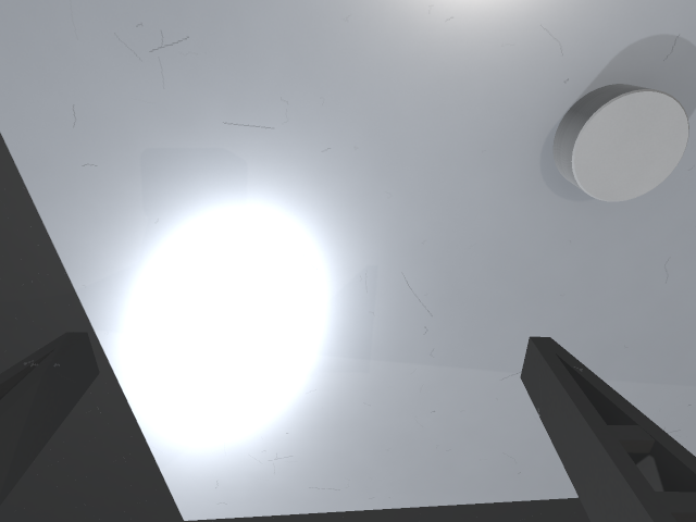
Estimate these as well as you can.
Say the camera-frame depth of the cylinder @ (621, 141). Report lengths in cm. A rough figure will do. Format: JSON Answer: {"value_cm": 18}
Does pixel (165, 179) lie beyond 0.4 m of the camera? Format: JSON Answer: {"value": false}
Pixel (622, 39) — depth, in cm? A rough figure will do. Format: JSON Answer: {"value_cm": 18}
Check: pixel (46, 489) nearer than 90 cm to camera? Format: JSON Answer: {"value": false}
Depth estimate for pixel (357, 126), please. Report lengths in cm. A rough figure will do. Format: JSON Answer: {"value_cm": 19}
